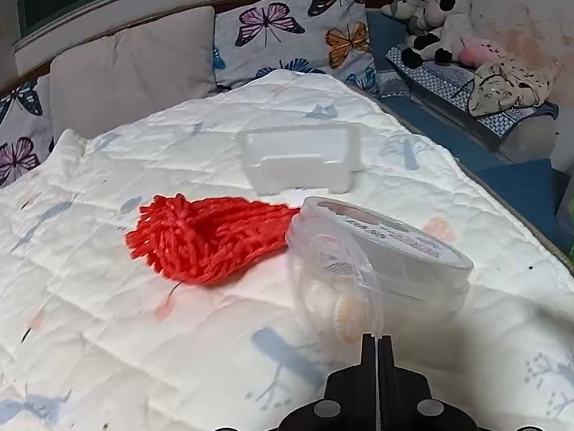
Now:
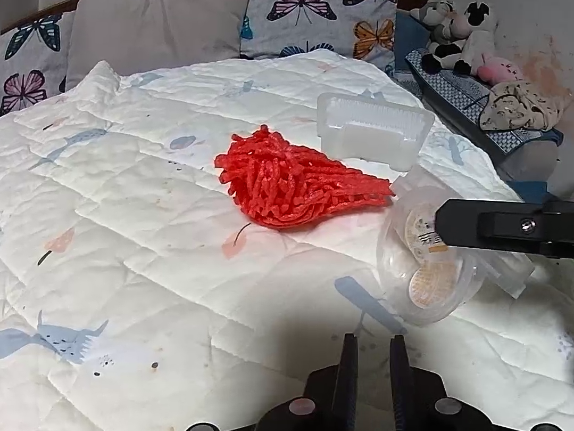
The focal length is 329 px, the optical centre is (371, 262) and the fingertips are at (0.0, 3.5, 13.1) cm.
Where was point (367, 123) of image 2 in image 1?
[285, 153]
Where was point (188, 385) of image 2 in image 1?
out of view
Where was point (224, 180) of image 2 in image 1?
[138, 255]
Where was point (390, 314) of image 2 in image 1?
[310, 362]
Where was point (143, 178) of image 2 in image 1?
[95, 250]
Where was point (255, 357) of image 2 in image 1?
[182, 416]
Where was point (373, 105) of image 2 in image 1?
[294, 131]
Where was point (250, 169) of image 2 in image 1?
[153, 242]
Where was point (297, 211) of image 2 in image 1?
[208, 270]
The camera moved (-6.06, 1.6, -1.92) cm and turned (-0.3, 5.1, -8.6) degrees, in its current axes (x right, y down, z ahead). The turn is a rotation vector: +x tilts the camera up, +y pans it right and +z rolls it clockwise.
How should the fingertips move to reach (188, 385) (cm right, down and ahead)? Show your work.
In image 1: out of view, so can't triangulate
Depth by eye ≈ 11.8 cm
Right of the camera ≈ -7.8 cm
Down from the camera ≈ 5.3 cm
Offset = (right, down, depth) − fingertips = (-7.8, 5.3, 11.8) − (0.0, 3.5, 13.1) = (-7.8, 1.8, -1.3) cm
Between the fingers? no
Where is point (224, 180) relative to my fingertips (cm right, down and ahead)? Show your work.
In image 1: (138, 255)
Lens distortion: too large to triangulate
Depth by eye ≈ 14.8 cm
Right of the camera ≈ -7.3 cm
Down from the camera ≈ -4.0 cm
Offset = (right, down, depth) − fingertips = (-7.3, -4.0, 14.8) − (0.0, 3.5, 13.1) = (-7.3, -7.5, 1.7) cm
Between the fingers? no
